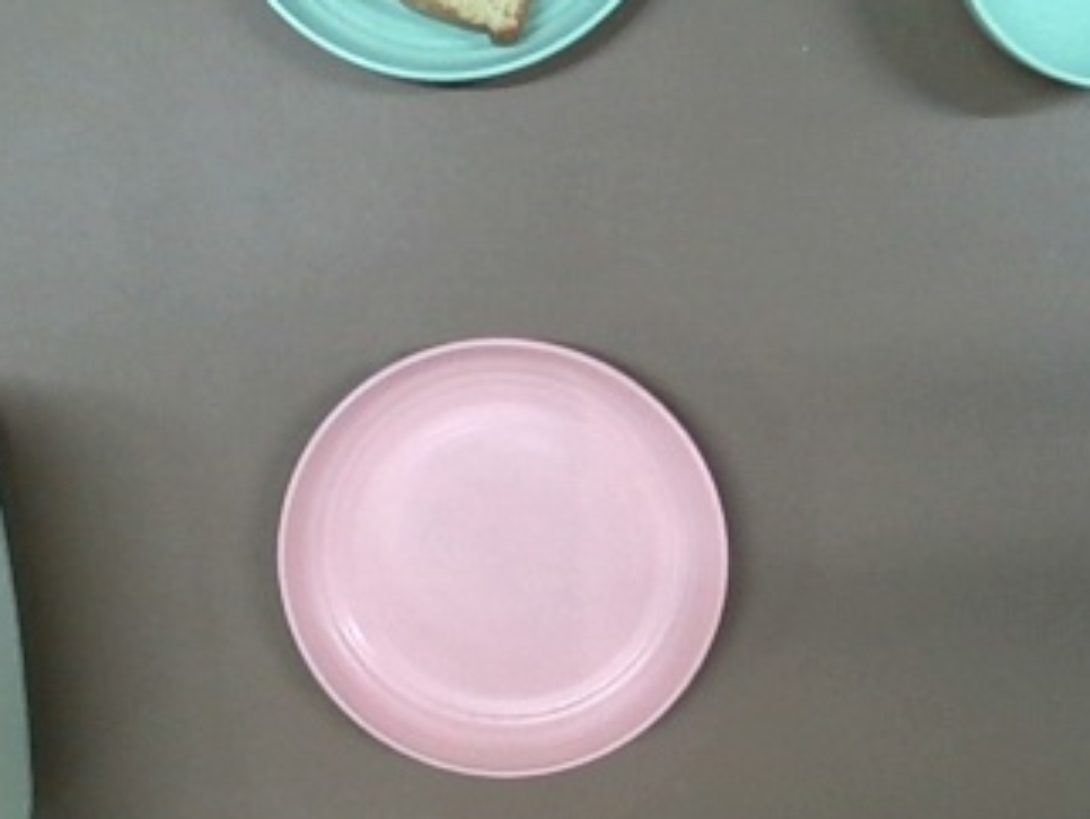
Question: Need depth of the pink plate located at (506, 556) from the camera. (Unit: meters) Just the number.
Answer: 0.599

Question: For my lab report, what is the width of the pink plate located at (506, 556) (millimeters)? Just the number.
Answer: 201

